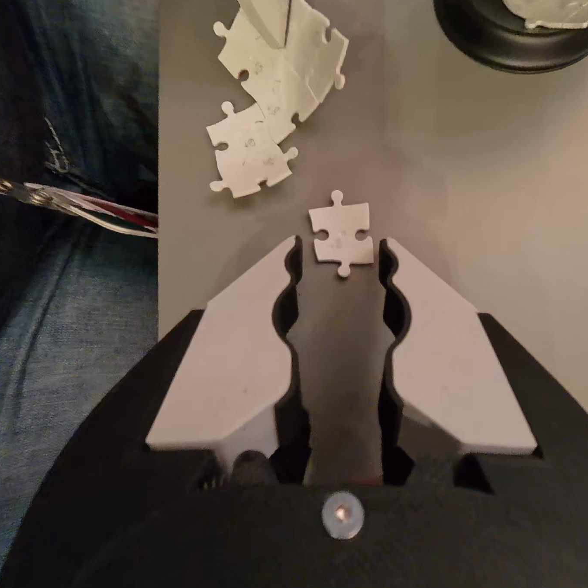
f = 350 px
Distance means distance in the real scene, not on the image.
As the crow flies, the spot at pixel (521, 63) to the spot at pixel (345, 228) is 12.0 cm.
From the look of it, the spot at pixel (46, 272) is 22.3 cm from the camera.
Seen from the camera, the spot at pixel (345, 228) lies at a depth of 15.8 cm.
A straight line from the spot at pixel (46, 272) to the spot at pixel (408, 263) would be 21.0 cm long.
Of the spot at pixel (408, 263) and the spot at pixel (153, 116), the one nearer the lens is the spot at pixel (408, 263).
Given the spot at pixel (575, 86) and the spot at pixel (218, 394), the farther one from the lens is the spot at pixel (575, 86).
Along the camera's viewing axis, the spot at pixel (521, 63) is 15.0 cm out.
